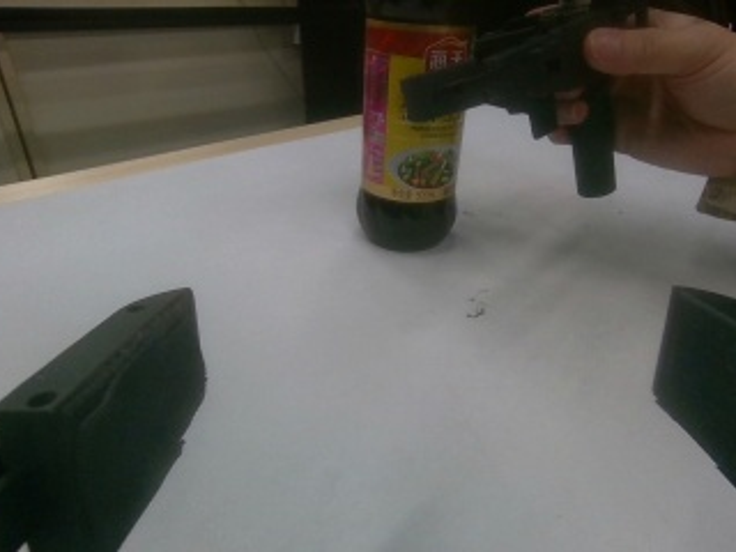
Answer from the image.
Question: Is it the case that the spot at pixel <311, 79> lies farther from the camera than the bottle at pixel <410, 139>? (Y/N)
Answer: Y

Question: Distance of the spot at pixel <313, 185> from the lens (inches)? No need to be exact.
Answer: The depth is 16 inches.

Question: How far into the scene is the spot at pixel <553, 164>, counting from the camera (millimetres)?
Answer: It's about 488 millimetres away.

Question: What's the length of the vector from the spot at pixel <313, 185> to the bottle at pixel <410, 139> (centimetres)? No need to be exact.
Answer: ~15 centimetres

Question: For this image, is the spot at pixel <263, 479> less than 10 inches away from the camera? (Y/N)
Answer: Y

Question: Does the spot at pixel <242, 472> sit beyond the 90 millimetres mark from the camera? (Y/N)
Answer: Y

